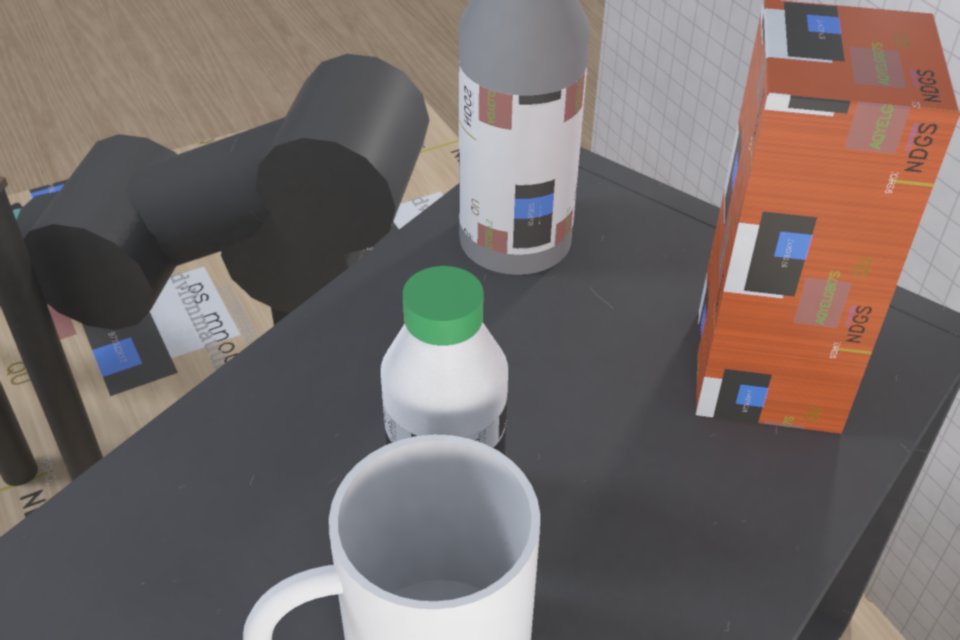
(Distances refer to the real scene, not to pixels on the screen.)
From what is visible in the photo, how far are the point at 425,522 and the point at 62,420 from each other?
461mm

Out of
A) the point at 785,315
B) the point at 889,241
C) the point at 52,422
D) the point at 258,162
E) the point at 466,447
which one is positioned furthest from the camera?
the point at 52,422

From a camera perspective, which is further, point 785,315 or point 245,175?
point 245,175

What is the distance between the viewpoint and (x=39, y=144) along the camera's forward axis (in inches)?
88.66

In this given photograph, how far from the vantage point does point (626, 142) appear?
1464mm

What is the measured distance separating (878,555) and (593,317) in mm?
284

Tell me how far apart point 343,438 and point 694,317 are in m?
0.202

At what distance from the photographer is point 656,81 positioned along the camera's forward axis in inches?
53.26

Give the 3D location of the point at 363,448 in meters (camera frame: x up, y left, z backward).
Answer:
(-0.062, 0.056, -0.529)

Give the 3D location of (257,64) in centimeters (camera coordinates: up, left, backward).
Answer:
(57.6, 50.2, -247.9)

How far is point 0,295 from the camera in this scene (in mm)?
718

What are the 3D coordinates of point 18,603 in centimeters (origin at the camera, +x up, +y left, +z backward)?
(-12.1, 19.6, -46.7)

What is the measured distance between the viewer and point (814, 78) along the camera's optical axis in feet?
1.390

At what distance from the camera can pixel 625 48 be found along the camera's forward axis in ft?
4.563

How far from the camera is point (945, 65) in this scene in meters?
0.431

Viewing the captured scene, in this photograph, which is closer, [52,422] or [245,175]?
[245,175]

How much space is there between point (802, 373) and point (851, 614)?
1.102ft

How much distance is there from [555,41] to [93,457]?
1.710 feet

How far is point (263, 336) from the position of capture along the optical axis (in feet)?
1.912

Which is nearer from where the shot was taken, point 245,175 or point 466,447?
point 466,447

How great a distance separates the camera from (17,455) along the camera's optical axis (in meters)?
0.866

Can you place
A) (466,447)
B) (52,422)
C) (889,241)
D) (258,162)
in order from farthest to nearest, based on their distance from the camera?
(52,422) → (258,162) → (889,241) → (466,447)

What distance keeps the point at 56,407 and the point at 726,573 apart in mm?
522
